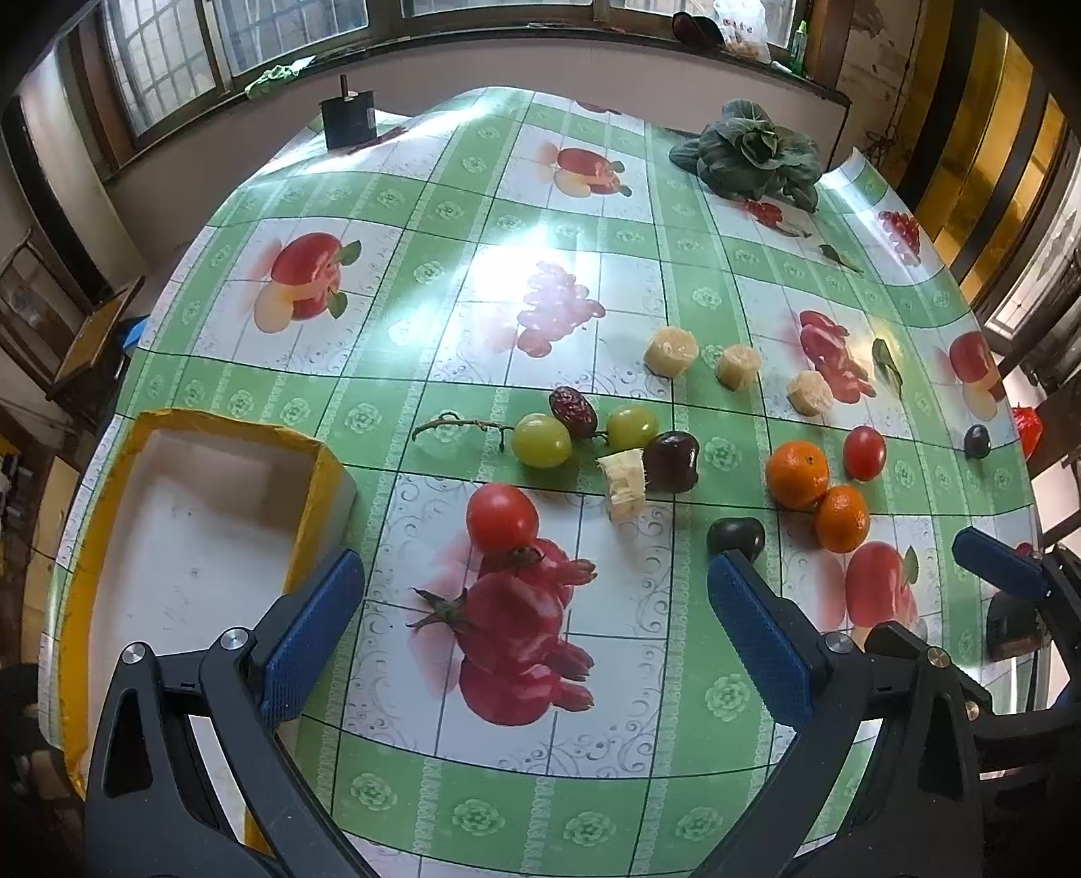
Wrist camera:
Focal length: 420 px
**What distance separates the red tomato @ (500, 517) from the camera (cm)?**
About 17.3 cm

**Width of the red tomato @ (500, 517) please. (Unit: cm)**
About 3.1 cm

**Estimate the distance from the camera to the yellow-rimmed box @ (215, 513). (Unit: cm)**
About 19.2 cm

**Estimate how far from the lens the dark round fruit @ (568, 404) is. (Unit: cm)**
About 20.6 cm

